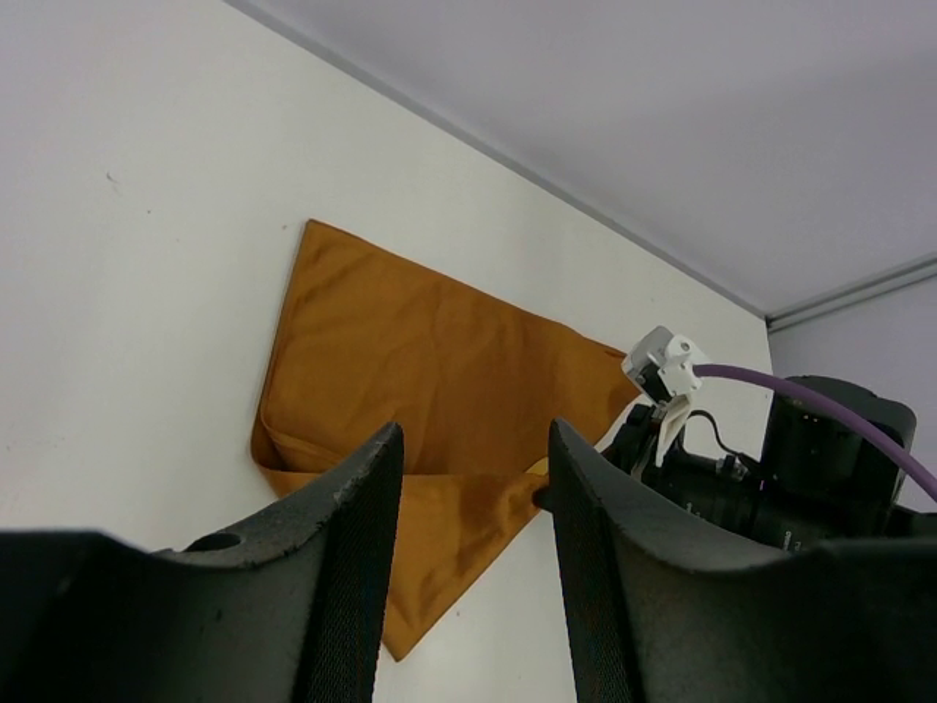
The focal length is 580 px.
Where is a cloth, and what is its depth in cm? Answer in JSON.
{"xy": [382, 340], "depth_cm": 51.6}
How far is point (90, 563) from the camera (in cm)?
3.4
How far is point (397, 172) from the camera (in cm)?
58.6
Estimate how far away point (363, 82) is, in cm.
60.1
